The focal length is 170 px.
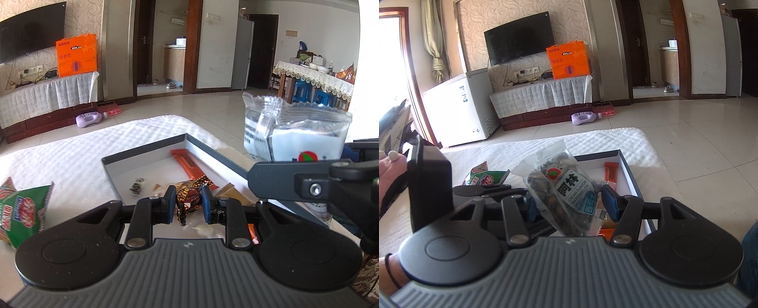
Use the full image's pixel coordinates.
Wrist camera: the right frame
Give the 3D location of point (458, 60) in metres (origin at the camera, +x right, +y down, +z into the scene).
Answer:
(-1.670, -1.262, 1.983)

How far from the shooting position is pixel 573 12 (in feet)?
5.642

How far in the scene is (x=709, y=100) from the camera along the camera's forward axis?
1.962 meters

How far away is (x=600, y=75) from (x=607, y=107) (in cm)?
43.4

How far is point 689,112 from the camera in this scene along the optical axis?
1.698 m

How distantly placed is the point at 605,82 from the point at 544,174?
2190 mm

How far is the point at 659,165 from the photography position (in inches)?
14.31

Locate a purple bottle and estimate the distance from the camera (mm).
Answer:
(585,118), 1820 mm

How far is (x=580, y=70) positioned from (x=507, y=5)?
4.661ft

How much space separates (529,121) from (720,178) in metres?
1.957

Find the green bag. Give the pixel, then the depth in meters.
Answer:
(485, 177), 0.351 meters

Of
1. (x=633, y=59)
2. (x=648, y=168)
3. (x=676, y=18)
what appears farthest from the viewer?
(x=633, y=59)

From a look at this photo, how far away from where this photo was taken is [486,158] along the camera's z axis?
55.6 centimetres

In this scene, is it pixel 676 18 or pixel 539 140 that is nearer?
pixel 539 140

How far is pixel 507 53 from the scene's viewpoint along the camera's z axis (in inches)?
76.36

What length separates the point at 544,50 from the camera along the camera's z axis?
1921mm

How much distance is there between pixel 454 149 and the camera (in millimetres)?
1919

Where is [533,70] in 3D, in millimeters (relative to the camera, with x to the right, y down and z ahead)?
(-498, -979, 2114)

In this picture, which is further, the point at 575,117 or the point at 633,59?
the point at 633,59
